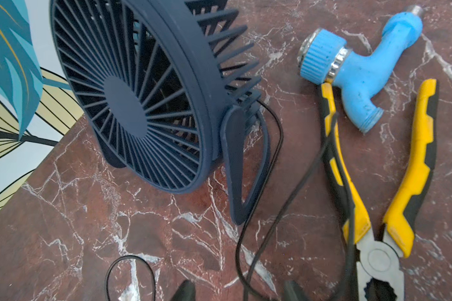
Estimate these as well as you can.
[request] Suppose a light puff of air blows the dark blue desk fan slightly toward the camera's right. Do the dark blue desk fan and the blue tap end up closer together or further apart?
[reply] closer together
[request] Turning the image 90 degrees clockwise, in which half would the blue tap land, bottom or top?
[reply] bottom
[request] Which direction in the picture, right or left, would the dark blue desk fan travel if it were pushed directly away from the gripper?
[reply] left
